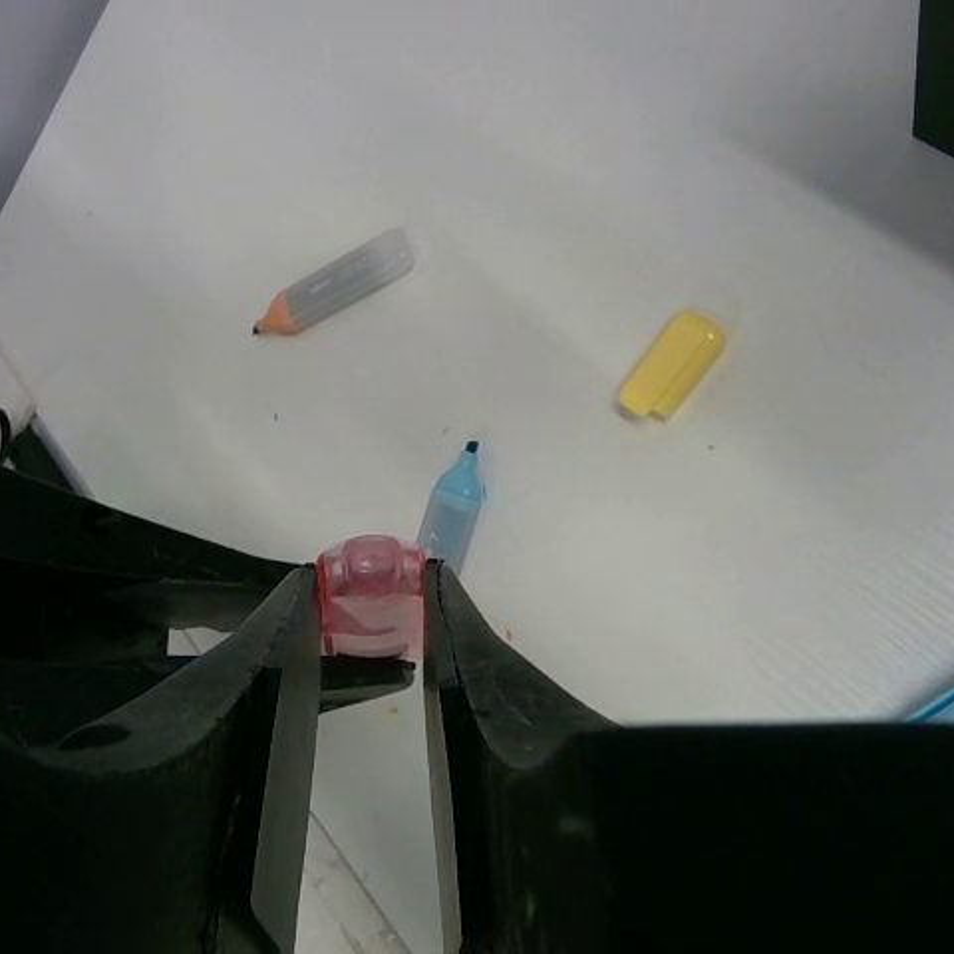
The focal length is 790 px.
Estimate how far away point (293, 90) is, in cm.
44.5
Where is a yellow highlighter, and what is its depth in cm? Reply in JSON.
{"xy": [686, 348], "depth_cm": 30.2}
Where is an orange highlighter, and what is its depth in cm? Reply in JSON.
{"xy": [378, 263], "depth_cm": 39.1}
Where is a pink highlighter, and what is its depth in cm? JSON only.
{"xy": [368, 575], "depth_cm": 14.8}
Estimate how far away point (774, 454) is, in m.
0.296
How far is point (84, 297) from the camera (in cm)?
53.0
